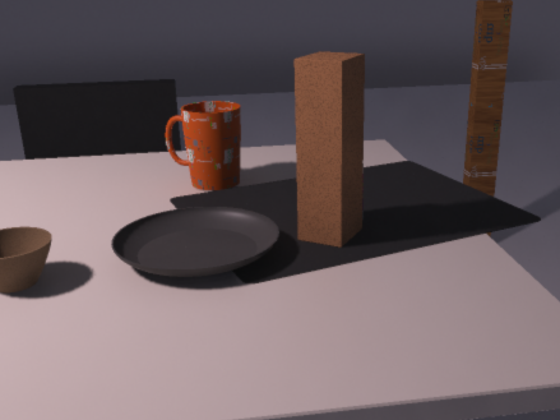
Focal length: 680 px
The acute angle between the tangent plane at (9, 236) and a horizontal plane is 71°.
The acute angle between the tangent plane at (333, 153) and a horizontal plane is 90°.
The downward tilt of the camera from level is 20°.
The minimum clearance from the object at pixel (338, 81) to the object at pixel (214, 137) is 0.214 metres.
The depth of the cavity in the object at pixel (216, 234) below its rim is 0.022 metres.
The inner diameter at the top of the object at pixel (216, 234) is 0.208 metres.
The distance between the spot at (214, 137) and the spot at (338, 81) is 0.330 metres.
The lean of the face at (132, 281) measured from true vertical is 90°.
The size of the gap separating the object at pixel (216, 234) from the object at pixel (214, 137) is 0.151 metres.
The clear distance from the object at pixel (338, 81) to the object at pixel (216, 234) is 0.030 metres.
